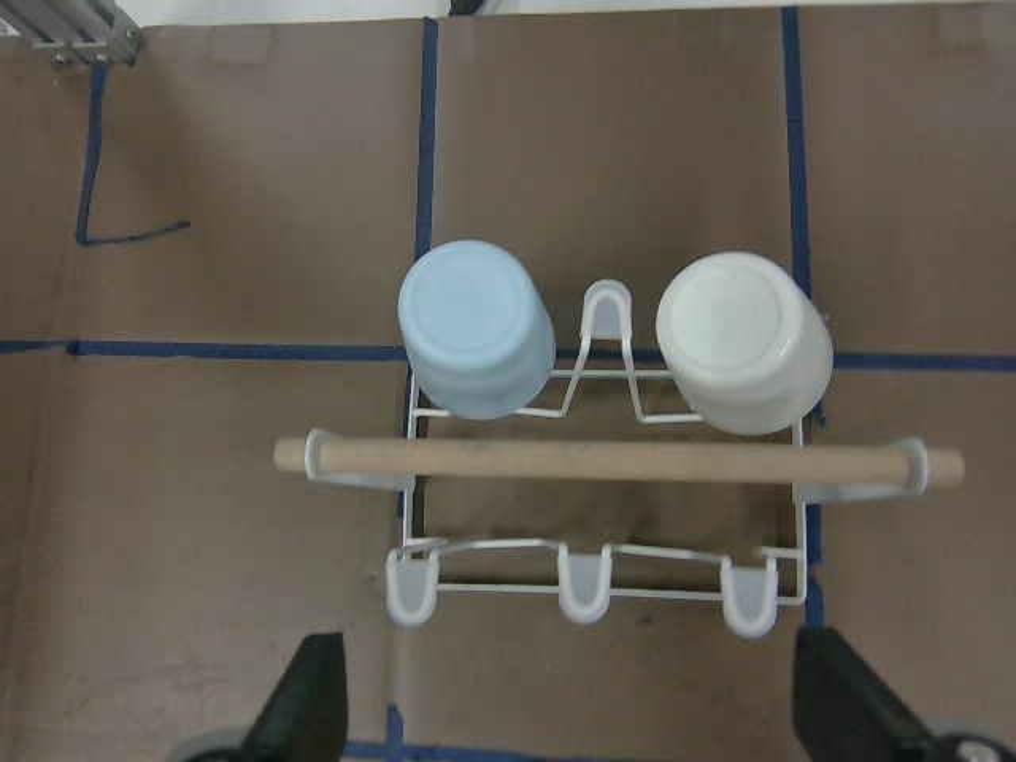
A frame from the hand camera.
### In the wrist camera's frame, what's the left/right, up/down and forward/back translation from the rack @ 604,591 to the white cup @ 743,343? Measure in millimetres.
right 58, up 94, forward 16

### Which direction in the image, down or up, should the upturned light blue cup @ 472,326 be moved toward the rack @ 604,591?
down

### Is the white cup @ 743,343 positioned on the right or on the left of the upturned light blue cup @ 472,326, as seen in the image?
right

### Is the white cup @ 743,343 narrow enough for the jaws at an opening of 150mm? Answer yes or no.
Yes.

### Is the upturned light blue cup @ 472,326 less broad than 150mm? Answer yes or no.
Yes.

